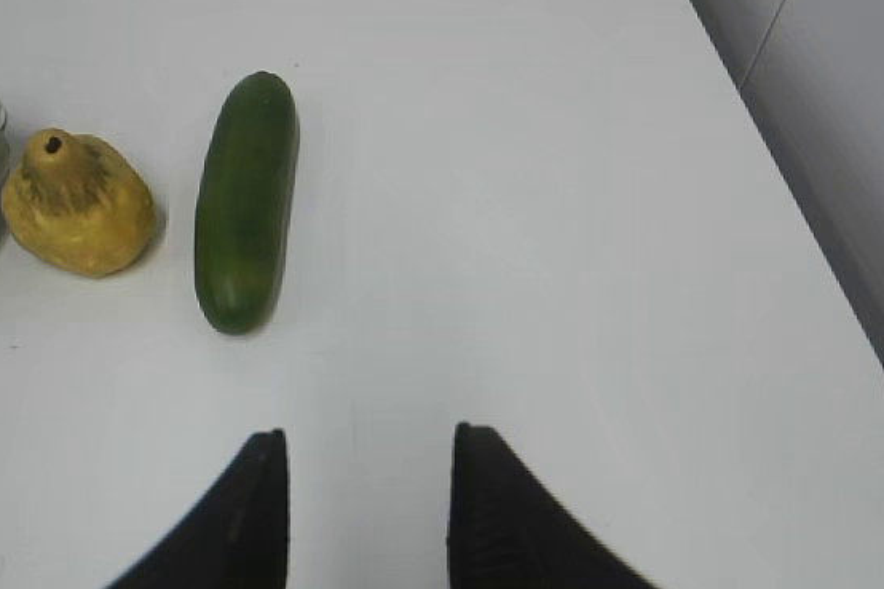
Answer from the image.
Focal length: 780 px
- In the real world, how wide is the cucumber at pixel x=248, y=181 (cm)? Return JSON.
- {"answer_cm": 5}
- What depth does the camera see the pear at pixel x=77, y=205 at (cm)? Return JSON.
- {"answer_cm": 37}
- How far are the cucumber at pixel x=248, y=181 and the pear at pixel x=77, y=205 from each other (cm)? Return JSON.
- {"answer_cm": 8}
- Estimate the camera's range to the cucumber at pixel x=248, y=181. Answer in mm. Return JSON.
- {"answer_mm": 401}
